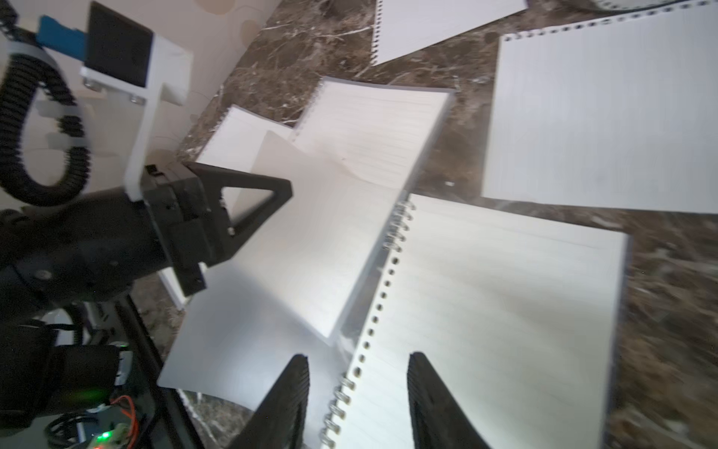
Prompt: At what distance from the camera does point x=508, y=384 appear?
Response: 158 millimetres

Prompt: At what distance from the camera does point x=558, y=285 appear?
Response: 166 millimetres

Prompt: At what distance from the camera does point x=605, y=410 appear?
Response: 139 millimetres

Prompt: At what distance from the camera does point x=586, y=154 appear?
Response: 191 millimetres

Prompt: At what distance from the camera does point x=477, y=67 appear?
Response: 263 millimetres

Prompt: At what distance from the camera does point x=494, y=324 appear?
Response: 172 millimetres

